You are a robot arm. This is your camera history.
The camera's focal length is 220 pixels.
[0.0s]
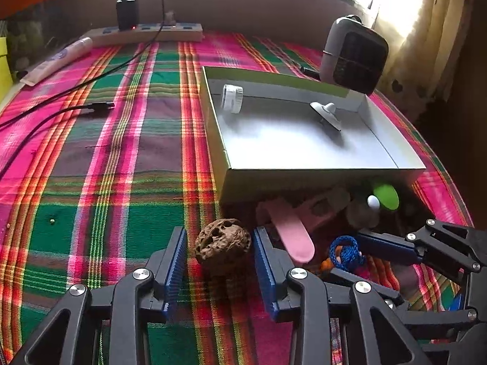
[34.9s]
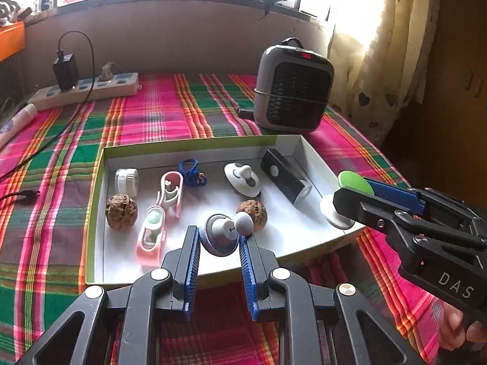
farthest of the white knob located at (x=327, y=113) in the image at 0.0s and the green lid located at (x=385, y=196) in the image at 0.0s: white knob
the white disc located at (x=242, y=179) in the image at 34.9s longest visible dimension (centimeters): 4.4
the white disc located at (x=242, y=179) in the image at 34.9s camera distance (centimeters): 21.5
